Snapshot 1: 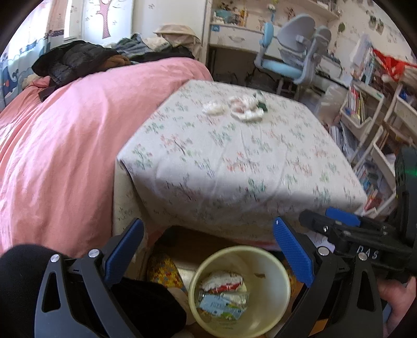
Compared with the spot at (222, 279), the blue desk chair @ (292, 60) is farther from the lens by 285 millimeters.
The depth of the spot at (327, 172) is 253 millimeters.
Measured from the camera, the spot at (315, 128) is 399 millimeters away.
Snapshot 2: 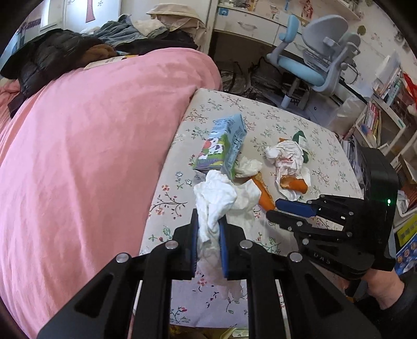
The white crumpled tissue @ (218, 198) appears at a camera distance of 106 millimeters.
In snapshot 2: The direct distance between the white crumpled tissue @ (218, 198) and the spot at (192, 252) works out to 44 millimeters.
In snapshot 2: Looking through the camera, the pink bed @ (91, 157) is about 168 millimeters away.
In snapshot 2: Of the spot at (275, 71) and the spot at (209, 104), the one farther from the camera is the spot at (275, 71).
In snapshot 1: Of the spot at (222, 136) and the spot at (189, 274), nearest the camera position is the spot at (222, 136).
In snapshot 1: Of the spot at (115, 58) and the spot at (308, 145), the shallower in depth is the spot at (308, 145).
